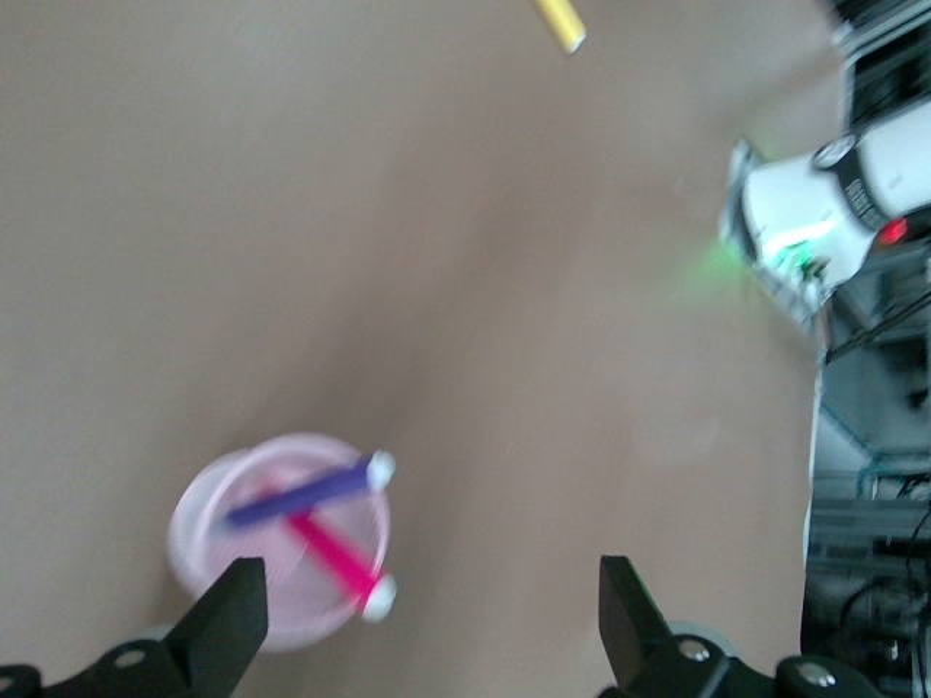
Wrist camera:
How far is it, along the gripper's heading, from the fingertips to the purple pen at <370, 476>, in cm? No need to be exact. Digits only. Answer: 11
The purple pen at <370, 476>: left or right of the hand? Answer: left
